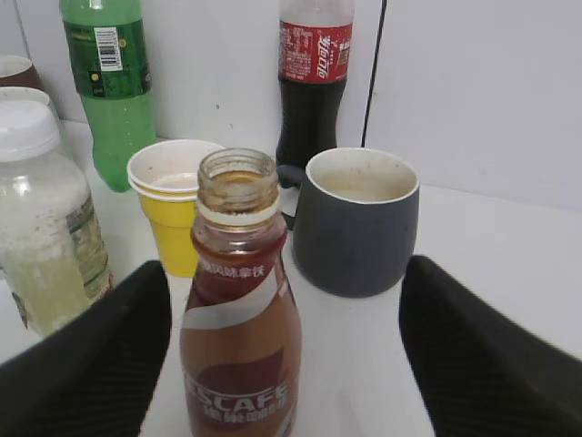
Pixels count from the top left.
Q: If I wanted my jaws lined up with the bottle seen at <104, 29>, how far would I slide sideways?
(A) right: 0.132 meters (B) left: 0.132 meters
A: (B)
Q: What three-part shift, in the hand's frame, reaches the label seen at <314, 54>?
(A) left: 0.025 meters, up: 0.034 meters, forward: 0.266 meters (B) left: 0.025 meters, down: 0.034 meters, forward: 0.266 meters (C) right: 0.025 meters, up: 0.034 meters, forward: 0.266 meters (D) right: 0.025 meters, down: 0.034 meters, forward: 0.266 meters
A: (C)
Q: Is the dark grey mug left or right of the gripper, and by how much?
(A) right: 0.045 meters (B) left: 0.045 meters
A: (A)
Q: Up or down from the gripper's aim in the wrist cam: how far to the bottle seen at <104, 29>?
(A) up: 0.052 meters (B) down: 0.052 meters
A: (A)
Q: How much does the wrist need to advance for the fingertips to be even with the dark grey mug?
(A) 0.147 meters (B) 0.035 meters (C) 0.072 meters
A: (A)
